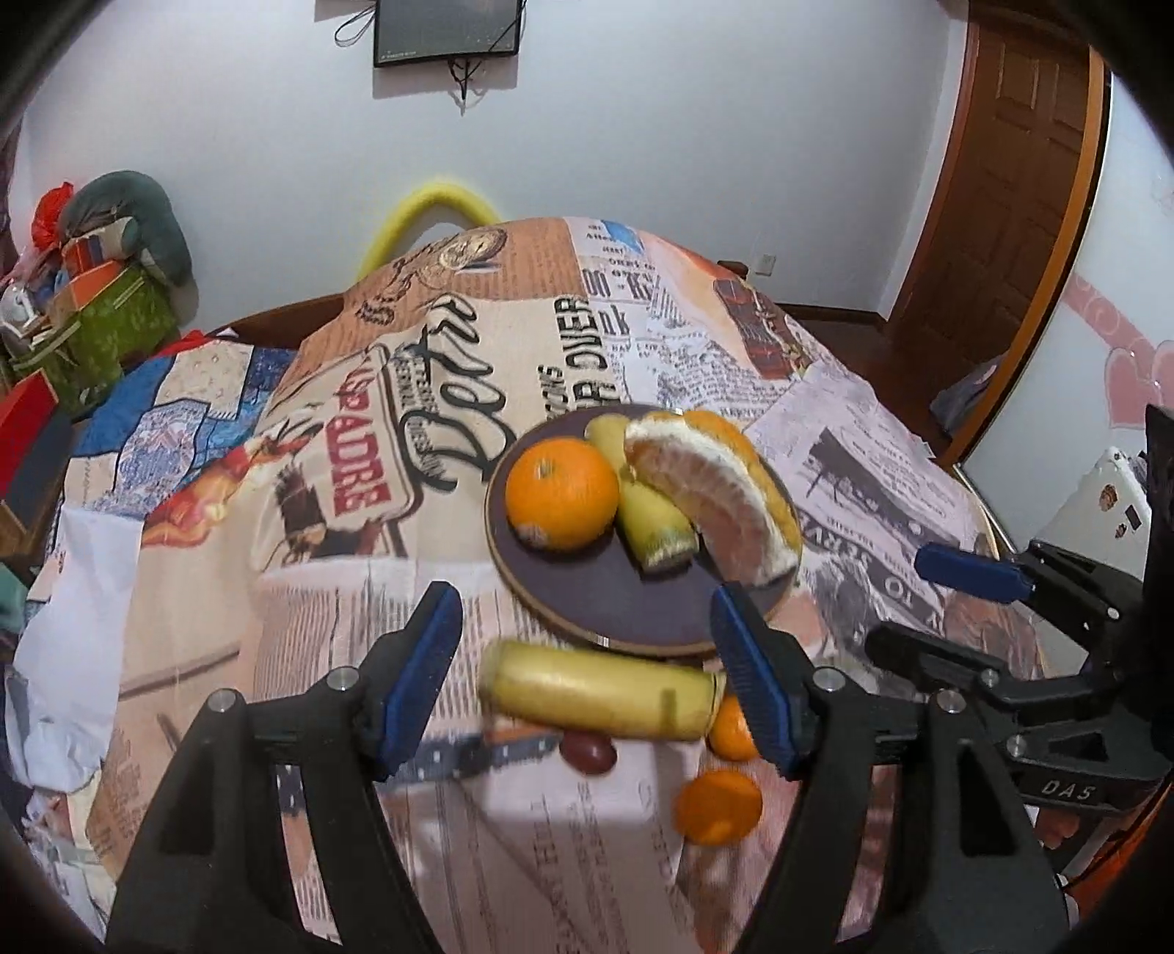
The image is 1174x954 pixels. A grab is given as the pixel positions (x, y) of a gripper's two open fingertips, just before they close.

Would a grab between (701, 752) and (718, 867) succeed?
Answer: Yes

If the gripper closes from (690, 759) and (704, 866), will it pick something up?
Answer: Yes

